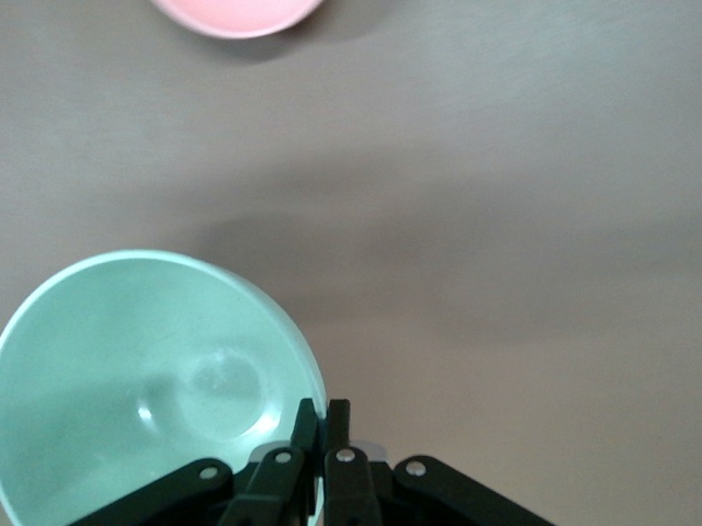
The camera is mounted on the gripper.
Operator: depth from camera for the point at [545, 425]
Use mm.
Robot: about 365 mm
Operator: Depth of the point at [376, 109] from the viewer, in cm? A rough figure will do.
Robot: about 29 cm
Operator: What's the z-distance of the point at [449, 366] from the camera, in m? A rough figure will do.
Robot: about 0.36 m
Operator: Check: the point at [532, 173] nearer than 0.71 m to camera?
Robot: yes
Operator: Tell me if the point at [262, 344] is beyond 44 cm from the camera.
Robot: no
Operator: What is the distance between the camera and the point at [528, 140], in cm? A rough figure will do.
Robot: about 29 cm
